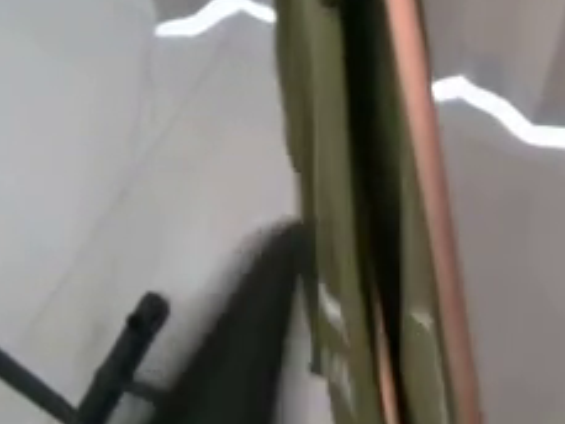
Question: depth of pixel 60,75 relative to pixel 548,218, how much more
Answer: Roughly 0.6 feet

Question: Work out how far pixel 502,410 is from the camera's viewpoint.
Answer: Roughly 3.6 feet

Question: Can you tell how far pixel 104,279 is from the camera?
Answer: Roughly 4.1 feet

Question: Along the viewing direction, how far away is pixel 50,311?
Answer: Roughly 4.0 feet

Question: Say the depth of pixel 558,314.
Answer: Roughly 3.8 feet

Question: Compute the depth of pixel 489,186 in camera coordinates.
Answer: Roughly 4.1 feet

